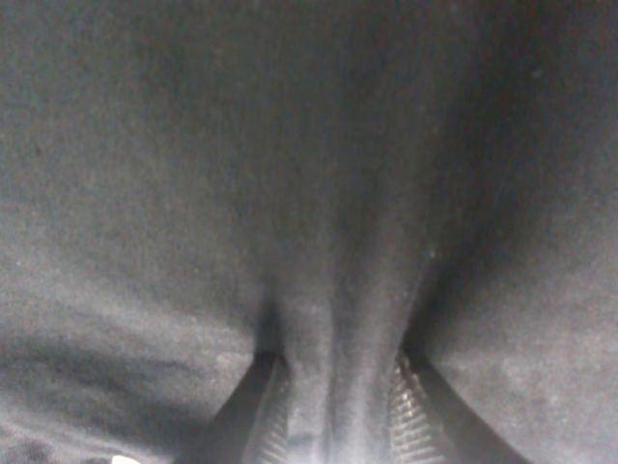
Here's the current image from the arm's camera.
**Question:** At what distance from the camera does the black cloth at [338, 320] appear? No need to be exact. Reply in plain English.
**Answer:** The depth of the black cloth at [338, 320] is 5 inches.

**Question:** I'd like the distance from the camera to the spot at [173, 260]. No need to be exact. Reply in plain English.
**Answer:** From where the picture was taken, the spot at [173, 260] is about 4 inches away.

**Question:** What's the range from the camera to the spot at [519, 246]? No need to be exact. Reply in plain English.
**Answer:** Relative to the camera, the spot at [519, 246] sits at a depth of 4 inches.

